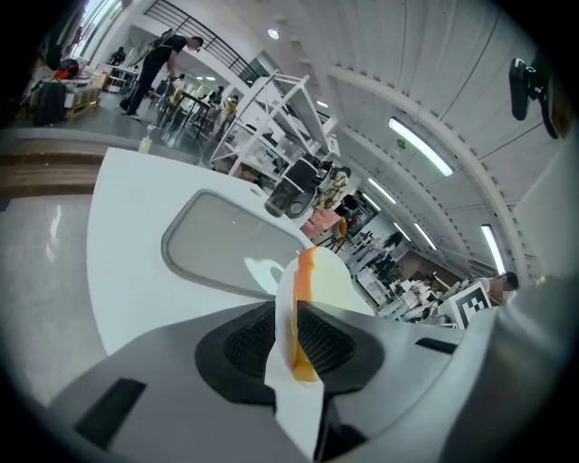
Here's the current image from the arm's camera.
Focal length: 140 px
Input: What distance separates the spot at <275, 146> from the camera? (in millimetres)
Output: 1771 mm
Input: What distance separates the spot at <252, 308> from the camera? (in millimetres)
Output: 89 mm
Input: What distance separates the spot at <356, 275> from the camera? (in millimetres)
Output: 3286 mm
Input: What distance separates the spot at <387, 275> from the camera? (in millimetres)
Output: 4026 mm
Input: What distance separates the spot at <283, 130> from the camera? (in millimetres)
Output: 2249 mm
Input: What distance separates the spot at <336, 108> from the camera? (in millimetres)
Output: 2430 mm
